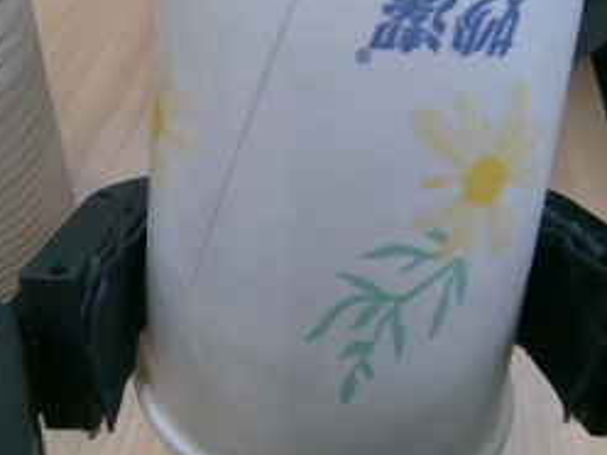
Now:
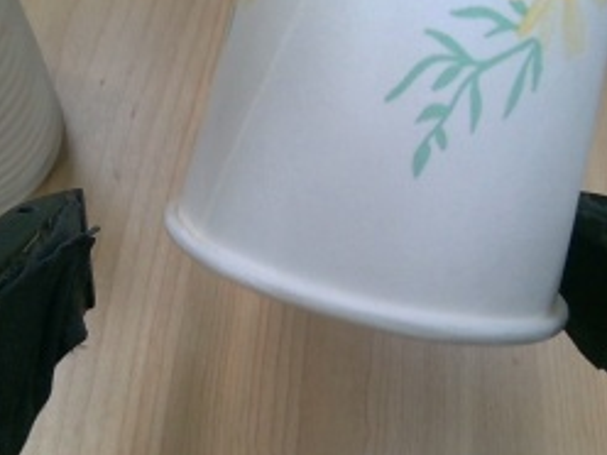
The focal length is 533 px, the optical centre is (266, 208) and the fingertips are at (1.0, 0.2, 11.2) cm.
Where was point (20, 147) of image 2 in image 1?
[29, 240]
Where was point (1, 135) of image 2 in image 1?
[13, 225]
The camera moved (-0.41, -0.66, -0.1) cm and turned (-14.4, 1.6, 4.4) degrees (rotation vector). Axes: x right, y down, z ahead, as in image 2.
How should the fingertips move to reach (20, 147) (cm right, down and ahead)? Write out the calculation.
Match in image 1: (29, 240)
Lens distortion: small
Corrected for the turn = (29, 240) rotated by (14.4, -1.6, -4.4) degrees = (6, 124)
Shift in y = 124 - 147 = -23 px
Pixels from centre = 124 - 208 = -84 px
Depth = (focal length * move down - pixels from centre * move ahead) / shift = (533 * (-0.66) - (-84) * (-0.1)) / (-23) = (-351.78 - 8.4) / (-23) = -360.18 / (-23) = 15.7 cm
Right of the camera = (x - centre x) * depth / focal length = (20 - 266) * 15.7 / 533 = -7.2 cm
Down from the camera = (y - centre y) * depth / focal length = (147 - 208) * 15.7 / 533 = -1.8 cm
From the fingertips = (right, down, depth) - fingertips = (-7.2, -1.8, 15.7) - (1.0, 0.2, 11.2) = (-8.2, -2.0, 4.5) cm
Would closing now pinch that exact spot? no
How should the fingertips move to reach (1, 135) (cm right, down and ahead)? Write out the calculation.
Match in image 1: (13, 225)
Lens distortion: small
Corrected for the turn = (13, 225) rotated by (14.4, -1.6, -4.4) degrees = (-14, 109)
Shift in y = 109 - 135 = -26 px
Pixels from centre = 109 - 208 = -99 px
Depth = (focal length * move down - pixels from centre * move ahead) / shift = (533 * (-0.66) - (-99) * (-0.1)) / (-26) = (-351.78 - 9.9) / (-26) = -361.68 / (-26) = 13.9 cm
Right of the camera = (x - centre x) * depth / focal length = (1 - 266) * 13.9 / 533 = -6.9 cm
Down from the camera = (y - centre y) * depth / focal length = (135 - 208) * 13.9 / 533 = -1.9 cm
From the fingertips = (right, down, depth) - fingertips = (-6.9, -1.9, 13.9) - (1.0, 0.2, 11.2) = (-7.9, -2.1, 2.7) cm
Would closing now pinch that exact spot? no
